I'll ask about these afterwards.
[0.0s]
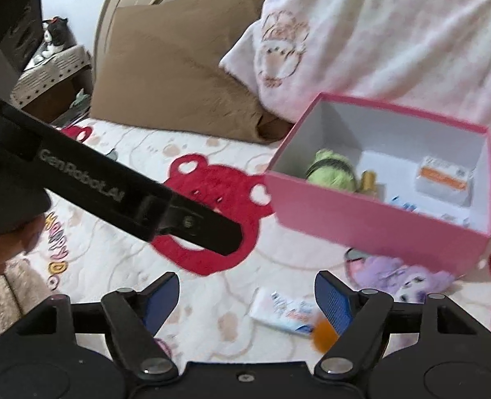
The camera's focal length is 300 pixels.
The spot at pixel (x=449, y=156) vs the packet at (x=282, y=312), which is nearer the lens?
packet at (x=282, y=312)
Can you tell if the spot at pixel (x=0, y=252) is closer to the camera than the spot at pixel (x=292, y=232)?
yep
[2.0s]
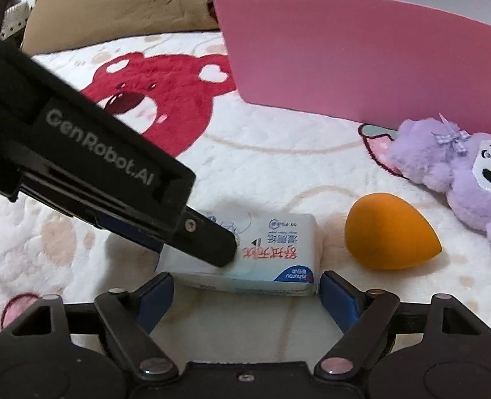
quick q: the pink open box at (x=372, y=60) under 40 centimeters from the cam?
yep
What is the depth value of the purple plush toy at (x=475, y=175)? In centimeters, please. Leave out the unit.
14.2
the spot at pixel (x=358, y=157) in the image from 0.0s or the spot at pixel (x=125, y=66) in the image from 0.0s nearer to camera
spot at pixel (x=358, y=157) in the image from 0.0s
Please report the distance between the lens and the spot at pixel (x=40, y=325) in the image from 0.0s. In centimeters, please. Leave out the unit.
6.6
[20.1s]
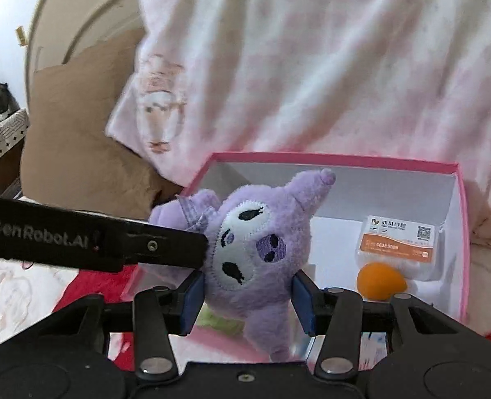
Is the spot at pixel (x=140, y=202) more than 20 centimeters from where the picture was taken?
yep
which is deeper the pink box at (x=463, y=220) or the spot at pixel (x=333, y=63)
spot at pixel (x=333, y=63)
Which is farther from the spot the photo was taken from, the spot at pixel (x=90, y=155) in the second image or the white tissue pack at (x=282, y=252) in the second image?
white tissue pack at (x=282, y=252) in the second image
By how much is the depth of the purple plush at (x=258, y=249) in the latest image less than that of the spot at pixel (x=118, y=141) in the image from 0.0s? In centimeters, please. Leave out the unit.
56.7
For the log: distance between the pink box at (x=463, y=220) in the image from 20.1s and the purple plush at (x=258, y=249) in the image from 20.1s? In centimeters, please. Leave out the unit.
19.3
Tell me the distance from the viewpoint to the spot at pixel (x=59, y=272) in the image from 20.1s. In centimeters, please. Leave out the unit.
45.9
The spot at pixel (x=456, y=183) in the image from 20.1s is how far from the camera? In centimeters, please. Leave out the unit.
24.3
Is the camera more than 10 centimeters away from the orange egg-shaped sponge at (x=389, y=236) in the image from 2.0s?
yep
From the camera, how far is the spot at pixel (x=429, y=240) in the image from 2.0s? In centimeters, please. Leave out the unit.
13.0
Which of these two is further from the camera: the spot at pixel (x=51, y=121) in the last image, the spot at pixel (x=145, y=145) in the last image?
spot at pixel (x=51, y=121) in the last image
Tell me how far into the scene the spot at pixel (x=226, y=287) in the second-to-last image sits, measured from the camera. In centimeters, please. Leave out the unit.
14.1
